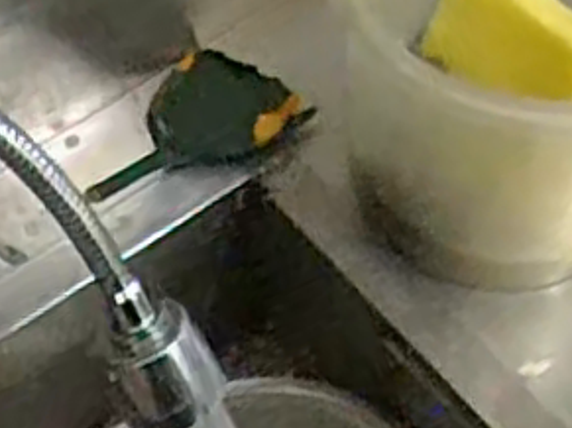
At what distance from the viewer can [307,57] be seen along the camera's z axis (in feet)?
2.699

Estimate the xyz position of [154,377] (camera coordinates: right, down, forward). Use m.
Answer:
(-0.057, 0.070, 0.514)

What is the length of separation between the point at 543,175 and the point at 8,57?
36.0 centimetres

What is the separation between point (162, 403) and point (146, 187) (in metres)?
0.253

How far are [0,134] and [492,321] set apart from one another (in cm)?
35.0

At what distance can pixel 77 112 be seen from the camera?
803mm

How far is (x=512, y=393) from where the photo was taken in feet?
2.226

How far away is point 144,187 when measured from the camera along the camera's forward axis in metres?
0.749

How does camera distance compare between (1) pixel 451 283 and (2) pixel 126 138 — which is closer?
(1) pixel 451 283

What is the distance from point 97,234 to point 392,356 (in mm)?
271

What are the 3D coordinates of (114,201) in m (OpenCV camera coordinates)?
(-0.108, -0.008, 0.750)

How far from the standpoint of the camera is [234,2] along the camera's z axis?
0.824 m

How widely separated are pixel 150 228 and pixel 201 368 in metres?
0.229

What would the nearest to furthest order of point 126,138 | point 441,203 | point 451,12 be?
point 441,203
point 451,12
point 126,138

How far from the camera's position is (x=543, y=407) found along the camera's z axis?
678 millimetres

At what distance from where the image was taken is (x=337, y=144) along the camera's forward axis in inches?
31.04

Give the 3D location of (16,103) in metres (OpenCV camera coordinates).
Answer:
(-0.180, -0.074, 0.791)

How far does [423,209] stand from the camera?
0.675 metres

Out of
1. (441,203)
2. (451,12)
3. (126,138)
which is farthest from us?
(126,138)

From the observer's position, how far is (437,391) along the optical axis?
0.692 metres

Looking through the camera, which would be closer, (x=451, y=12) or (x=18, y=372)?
(x=451, y=12)

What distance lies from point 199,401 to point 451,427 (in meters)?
0.219

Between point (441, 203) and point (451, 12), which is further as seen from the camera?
point (451, 12)
